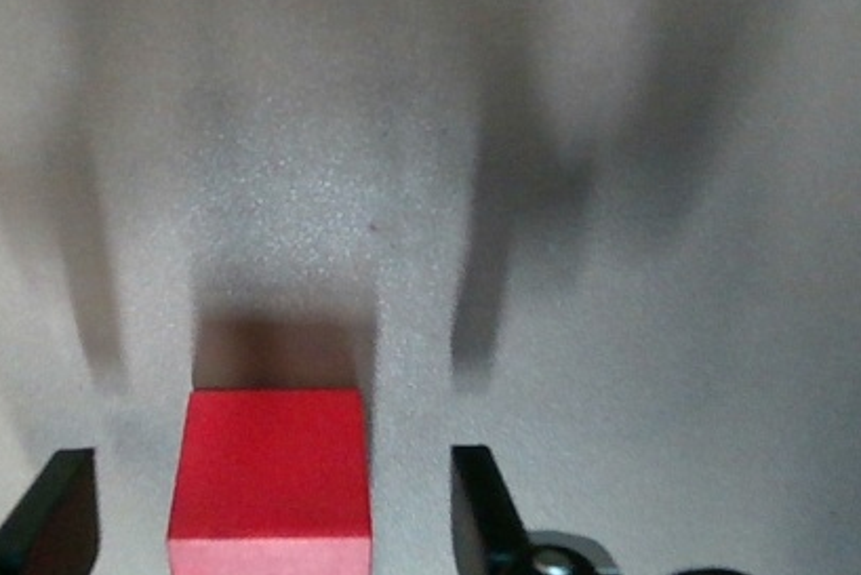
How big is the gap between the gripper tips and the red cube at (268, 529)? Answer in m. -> around 0.029 metres
